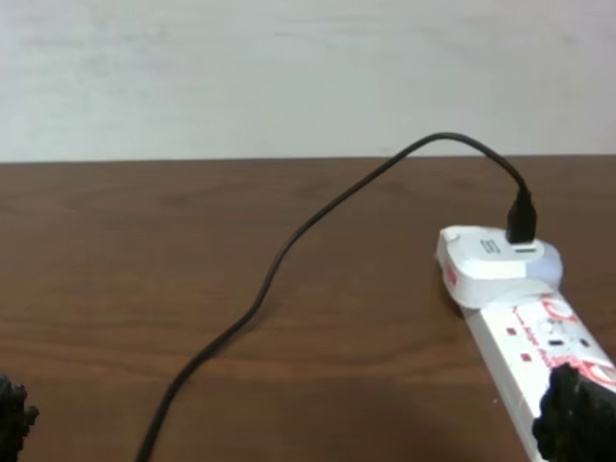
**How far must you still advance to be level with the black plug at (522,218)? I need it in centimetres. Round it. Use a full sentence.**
Moving straight along its axis, the tool tip reaches the level of the black plug at (522,218) after 24 cm.

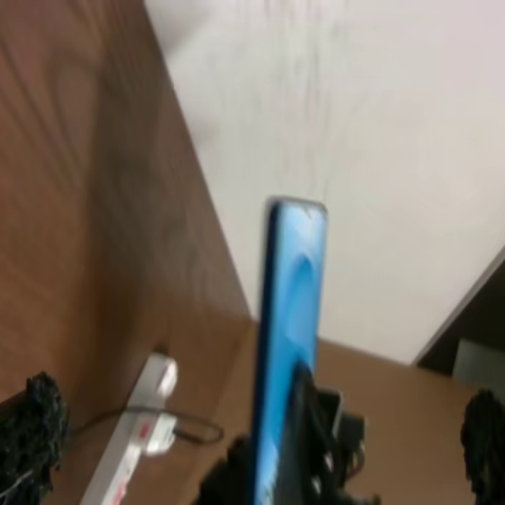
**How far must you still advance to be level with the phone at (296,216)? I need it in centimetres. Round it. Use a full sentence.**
Moving straight along its axis, the tool tip reaches the level of the phone at (296,216) after 13 cm.

